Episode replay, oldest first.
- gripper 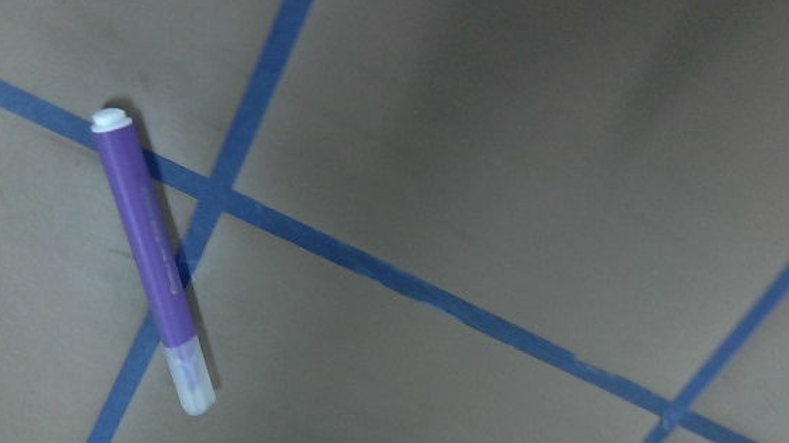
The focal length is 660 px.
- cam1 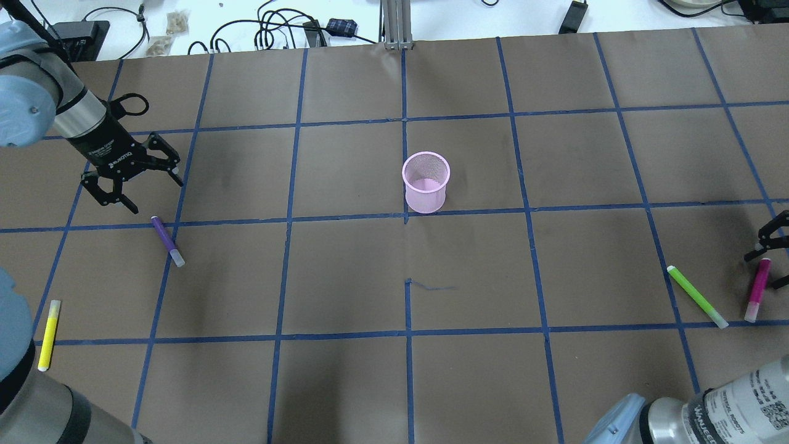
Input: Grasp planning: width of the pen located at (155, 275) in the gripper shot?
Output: approximately 1.5 cm
